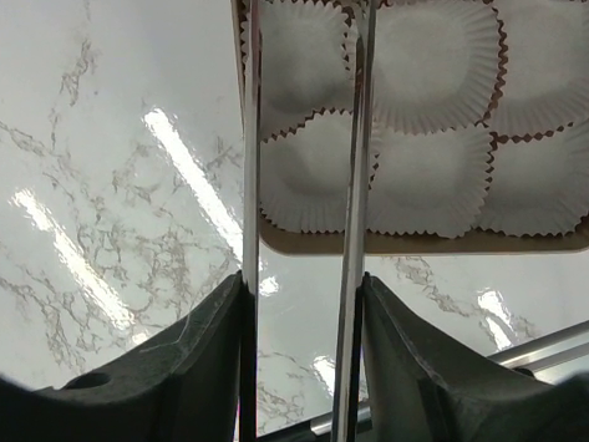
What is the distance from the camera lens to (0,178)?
31.3cm

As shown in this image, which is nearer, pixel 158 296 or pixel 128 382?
pixel 128 382

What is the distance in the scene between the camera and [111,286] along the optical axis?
34.3 cm

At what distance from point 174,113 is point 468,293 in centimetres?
22.2

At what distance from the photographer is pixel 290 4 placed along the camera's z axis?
234mm

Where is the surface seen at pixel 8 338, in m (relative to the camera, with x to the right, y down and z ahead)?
(-0.215, 0.088, 0.369)

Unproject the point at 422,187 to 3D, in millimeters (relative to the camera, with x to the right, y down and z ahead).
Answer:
(71, -19, 268)

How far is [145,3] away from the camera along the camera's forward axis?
26.3 cm

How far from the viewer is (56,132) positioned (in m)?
0.298

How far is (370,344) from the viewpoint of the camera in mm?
124

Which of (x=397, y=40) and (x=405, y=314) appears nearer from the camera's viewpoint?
(x=405, y=314)

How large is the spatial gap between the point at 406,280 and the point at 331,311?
5.6 cm

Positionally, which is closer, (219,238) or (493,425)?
(493,425)

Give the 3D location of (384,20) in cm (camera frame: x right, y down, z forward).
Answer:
(4.3, -9.6, 23.1)

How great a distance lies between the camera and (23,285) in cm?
34.8

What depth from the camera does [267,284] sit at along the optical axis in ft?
1.095

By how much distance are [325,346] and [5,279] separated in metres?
0.232

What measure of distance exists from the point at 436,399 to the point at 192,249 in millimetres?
276

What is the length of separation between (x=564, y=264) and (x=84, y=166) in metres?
0.315

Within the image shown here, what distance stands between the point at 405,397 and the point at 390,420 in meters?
0.017

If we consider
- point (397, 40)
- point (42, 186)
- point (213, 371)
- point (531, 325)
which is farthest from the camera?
point (531, 325)

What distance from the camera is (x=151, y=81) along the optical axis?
281 millimetres

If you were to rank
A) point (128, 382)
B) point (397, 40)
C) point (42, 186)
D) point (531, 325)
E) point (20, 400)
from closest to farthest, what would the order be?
point (20, 400), point (128, 382), point (397, 40), point (42, 186), point (531, 325)
